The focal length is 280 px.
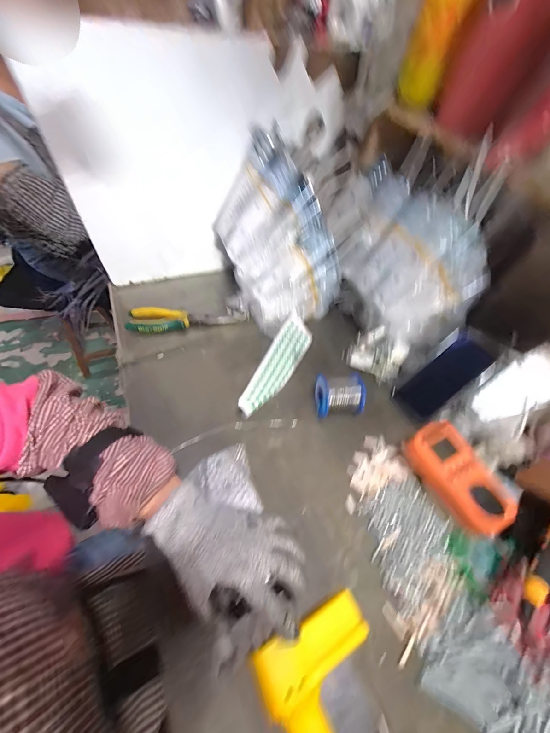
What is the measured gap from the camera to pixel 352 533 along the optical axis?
0.359 m

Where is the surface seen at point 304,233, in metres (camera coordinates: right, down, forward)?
(0.053, -0.238, 0.495)

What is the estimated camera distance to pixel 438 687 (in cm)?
28.4

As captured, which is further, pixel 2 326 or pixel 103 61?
pixel 2 326

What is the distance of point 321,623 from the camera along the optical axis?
0.946 ft

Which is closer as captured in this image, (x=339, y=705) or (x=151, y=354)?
(x=339, y=705)

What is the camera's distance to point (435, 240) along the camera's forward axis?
0.380 m

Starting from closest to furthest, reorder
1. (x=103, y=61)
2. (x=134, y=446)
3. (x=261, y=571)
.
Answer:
1. (x=261, y=571)
2. (x=134, y=446)
3. (x=103, y=61)

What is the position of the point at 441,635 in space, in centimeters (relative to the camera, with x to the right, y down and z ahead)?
(18.2, 29.4, 30.2)

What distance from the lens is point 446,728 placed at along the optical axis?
26.9 centimetres

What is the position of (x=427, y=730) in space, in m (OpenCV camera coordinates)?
(0.147, 0.352, 0.267)

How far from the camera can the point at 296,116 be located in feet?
1.571

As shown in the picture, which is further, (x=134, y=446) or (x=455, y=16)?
(x=455, y=16)

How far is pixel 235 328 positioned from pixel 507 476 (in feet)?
1.595

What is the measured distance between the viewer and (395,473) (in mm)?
401

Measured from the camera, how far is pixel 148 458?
30.2 centimetres

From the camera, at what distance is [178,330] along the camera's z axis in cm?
51.9

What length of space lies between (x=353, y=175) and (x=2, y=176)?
2.330 feet

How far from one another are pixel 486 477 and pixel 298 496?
0.243 m

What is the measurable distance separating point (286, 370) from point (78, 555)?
0.487 m

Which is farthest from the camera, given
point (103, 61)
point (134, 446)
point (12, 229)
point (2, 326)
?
point (2, 326)

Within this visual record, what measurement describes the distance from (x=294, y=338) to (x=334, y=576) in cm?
35.4

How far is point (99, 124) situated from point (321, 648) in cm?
97.2
